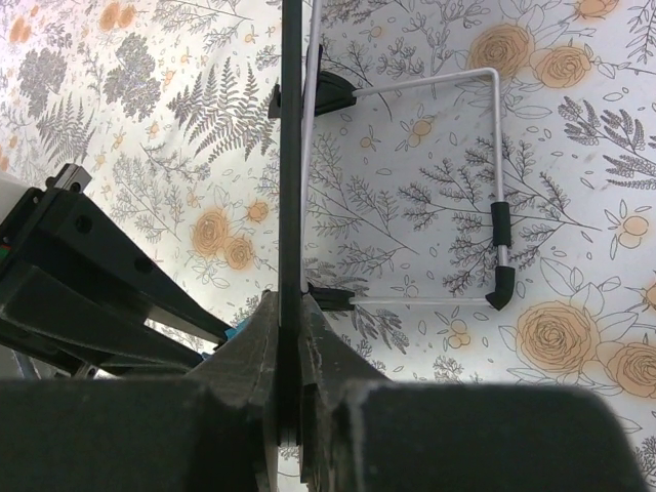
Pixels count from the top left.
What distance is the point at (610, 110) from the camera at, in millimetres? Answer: 259 millimetres.
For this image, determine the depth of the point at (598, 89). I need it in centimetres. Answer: 26.4 centimetres.
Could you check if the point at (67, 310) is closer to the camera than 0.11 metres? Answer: No.
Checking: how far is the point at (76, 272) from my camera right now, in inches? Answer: 7.1 inches.
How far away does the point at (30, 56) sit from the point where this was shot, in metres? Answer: 0.641 metres.
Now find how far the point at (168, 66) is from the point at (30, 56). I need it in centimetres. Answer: 34.8 centimetres.
